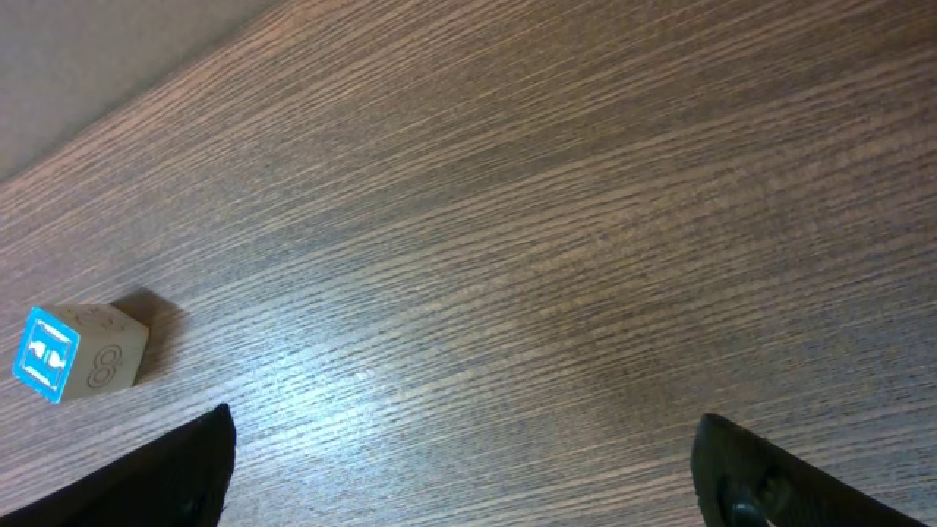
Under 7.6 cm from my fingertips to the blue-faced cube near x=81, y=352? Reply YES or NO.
NO
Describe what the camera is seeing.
A brown surface with a streaky wood-grain pattern fills most of the view, with a plain grey area in the top left corner. A small block with printed markings and one bright blue side sits near the left edge. Two dark gripper fingers poke in from the bottom.
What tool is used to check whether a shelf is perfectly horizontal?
A spirit level
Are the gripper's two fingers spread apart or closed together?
Spread apart
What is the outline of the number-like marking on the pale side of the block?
Like a figure eight
